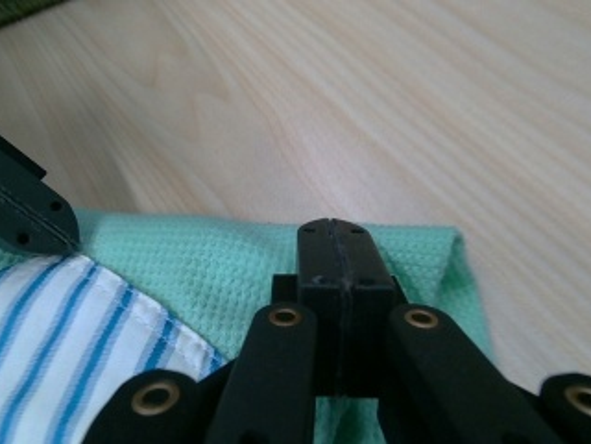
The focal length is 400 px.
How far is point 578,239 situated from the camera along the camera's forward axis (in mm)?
127

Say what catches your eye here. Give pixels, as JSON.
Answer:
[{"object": "striped cloth", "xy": [12, 354]}]

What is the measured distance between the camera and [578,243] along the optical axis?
0.13m

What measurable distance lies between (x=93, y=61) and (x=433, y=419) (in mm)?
208

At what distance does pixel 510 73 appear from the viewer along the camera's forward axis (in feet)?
0.54

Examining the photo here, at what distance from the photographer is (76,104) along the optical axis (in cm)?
17.7

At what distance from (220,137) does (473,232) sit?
0.10m

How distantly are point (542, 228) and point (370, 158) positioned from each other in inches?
2.40

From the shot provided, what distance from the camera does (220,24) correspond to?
0.20 meters

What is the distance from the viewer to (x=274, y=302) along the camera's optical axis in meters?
0.08

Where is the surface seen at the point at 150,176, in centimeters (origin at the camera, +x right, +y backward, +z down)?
(-5.6, -15.3, -1.7)

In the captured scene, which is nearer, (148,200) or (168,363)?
(168,363)

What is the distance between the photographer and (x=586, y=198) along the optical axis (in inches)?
5.28

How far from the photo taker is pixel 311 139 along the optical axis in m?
0.16

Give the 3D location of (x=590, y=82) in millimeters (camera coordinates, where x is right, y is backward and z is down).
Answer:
(116, -159, -55)

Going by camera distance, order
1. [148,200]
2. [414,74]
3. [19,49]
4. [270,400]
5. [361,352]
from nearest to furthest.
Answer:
[270,400]
[361,352]
[148,200]
[414,74]
[19,49]

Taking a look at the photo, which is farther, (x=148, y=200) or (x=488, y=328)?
(x=148, y=200)

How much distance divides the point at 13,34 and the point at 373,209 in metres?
0.21
